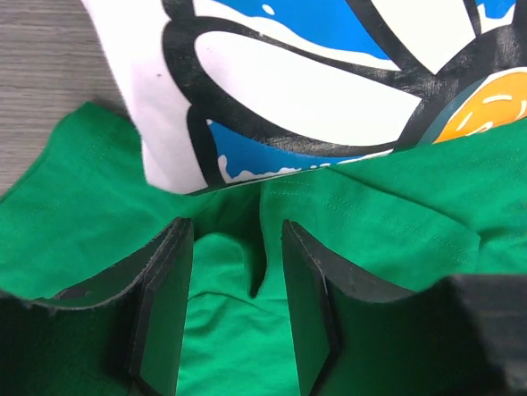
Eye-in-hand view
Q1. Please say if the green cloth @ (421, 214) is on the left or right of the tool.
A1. right

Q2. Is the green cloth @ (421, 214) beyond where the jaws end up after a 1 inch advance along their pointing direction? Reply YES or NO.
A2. YES.

